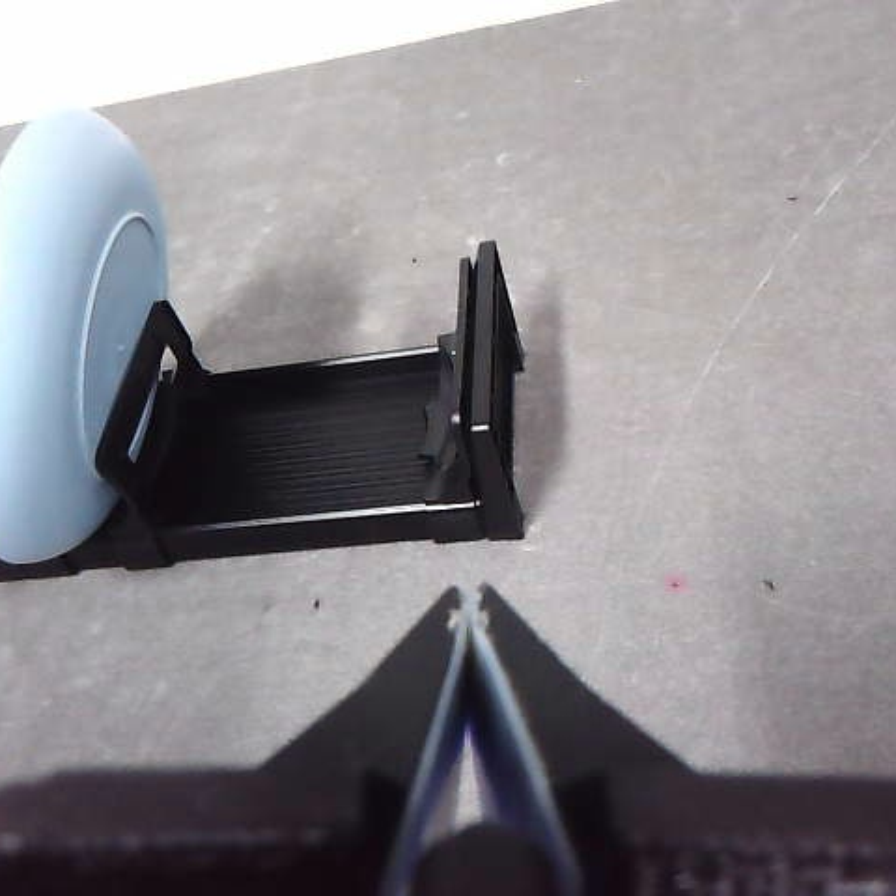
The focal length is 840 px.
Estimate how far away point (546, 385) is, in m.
0.436
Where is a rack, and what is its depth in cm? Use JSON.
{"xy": [325, 460], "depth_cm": 42.8}
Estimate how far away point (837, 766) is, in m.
0.294
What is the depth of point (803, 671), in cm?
31.7
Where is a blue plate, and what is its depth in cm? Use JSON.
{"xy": [55, 336], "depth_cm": 29.8}
